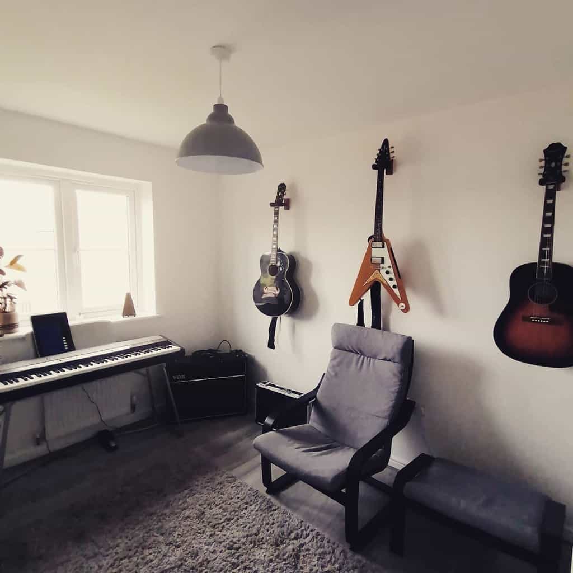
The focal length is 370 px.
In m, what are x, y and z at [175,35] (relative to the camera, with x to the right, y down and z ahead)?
(-0.44, -1.01, 1.49)

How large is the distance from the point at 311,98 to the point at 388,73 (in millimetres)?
464

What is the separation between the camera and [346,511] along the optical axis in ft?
6.25

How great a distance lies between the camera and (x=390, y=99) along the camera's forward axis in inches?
84.3

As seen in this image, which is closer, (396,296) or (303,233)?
(396,296)

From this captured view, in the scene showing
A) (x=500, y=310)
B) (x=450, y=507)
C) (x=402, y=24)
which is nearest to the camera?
(x=402, y=24)

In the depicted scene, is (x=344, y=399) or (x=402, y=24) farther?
(x=344, y=399)

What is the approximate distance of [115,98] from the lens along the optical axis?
213 centimetres

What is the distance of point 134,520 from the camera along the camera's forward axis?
209 cm

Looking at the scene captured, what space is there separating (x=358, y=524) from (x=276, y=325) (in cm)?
164

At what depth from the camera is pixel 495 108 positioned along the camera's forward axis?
6.86ft

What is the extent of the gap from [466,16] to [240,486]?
268cm

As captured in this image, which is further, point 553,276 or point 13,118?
point 13,118

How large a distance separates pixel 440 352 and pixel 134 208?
2.80 meters

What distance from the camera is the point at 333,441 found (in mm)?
2375

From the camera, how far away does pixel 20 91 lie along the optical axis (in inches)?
82.0

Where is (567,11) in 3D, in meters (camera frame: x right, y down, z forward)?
(1.00, -0.98, 1.32)

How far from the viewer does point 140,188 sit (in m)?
3.35

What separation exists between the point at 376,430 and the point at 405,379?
1.18 ft

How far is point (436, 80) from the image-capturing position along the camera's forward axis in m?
1.89

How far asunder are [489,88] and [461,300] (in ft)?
3.87

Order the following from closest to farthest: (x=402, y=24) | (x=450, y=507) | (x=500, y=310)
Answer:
(x=402, y=24) < (x=450, y=507) < (x=500, y=310)

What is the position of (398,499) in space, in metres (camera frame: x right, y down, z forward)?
(0.57, 1.07, 1.87)
